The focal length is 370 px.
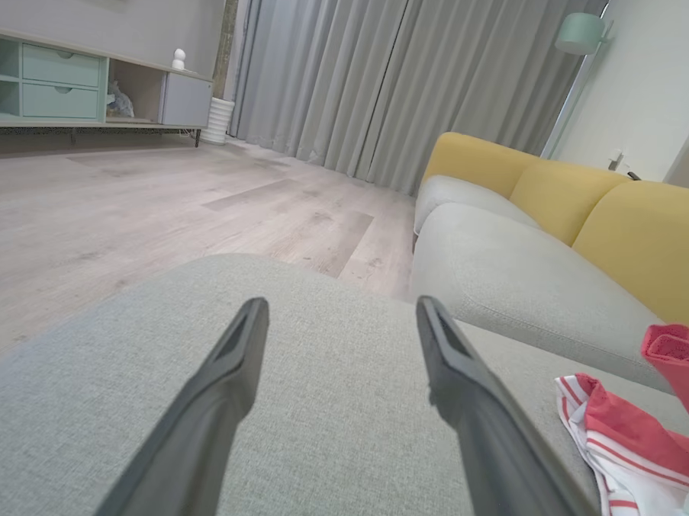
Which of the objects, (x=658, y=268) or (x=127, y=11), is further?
(x=127, y=11)

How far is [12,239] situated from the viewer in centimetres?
100.4

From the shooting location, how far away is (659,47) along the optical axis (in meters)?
2.044

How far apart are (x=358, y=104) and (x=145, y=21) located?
185.2 centimetres

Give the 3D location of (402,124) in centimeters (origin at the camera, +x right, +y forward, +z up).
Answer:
(54.2, 356.4, 125.2)

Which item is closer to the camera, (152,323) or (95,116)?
(152,323)

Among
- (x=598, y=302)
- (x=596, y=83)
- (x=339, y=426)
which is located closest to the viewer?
(x=339, y=426)

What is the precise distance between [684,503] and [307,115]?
3.848 meters

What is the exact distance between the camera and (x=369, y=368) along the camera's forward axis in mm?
309

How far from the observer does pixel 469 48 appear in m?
3.298

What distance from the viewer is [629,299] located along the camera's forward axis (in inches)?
35.02

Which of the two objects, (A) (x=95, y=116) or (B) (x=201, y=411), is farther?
(A) (x=95, y=116)

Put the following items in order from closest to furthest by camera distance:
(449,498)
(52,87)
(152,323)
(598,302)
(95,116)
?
(449,498) < (152,323) < (598,302) < (52,87) < (95,116)

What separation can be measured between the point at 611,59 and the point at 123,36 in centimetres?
324.0

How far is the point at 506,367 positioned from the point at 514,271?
47.9 centimetres

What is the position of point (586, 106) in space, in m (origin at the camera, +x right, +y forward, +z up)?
(1.791, 2.786, 1.126)

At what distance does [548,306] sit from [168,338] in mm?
649

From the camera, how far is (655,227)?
111.6 cm

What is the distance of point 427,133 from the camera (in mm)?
3548

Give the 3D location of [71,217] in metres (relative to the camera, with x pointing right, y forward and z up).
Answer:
(-0.917, 1.224, 0.137)

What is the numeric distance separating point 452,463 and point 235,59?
3.906 meters

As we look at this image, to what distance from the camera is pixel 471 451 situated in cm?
7.1

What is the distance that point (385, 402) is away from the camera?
10.79 inches
